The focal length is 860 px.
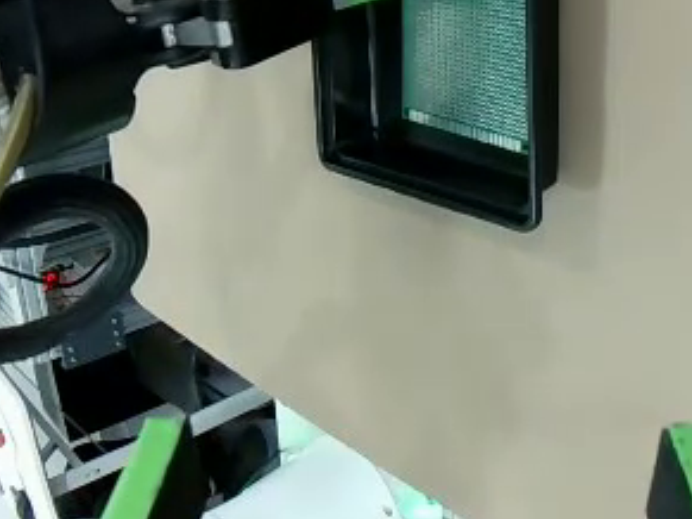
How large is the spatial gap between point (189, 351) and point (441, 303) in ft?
6.694

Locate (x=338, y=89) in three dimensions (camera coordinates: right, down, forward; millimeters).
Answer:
(-4, -82, 406)

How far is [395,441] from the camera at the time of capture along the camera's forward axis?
494 mm

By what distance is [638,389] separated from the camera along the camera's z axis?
13.59 inches

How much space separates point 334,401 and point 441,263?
153 millimetres

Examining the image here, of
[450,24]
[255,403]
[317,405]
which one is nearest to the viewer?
[450,24]

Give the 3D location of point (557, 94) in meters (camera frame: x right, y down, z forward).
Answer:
(0.084, -0.066, 0.328)

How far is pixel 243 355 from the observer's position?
610mm

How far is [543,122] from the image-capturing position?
319 millimetres

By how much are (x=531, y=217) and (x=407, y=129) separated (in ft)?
0.345

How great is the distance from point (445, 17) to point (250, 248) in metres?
0.240

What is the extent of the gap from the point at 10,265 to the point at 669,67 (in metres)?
1.536

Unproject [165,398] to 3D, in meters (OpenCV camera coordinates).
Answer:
(-0.572, 0.441, 2.633)

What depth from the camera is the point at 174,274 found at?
663mm

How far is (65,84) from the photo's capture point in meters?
0.292

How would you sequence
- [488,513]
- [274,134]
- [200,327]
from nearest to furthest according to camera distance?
[488,513] < [274,134] < [200,327]

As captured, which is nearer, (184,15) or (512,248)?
(184,15)

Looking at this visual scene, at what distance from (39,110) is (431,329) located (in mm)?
235

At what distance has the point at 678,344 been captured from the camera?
0.322 m

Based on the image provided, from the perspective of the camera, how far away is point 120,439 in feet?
8.987

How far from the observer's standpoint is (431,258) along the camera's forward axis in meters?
0.423

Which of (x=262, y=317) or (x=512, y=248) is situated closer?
(x=512, y=248)

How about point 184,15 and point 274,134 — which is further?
point 274,134
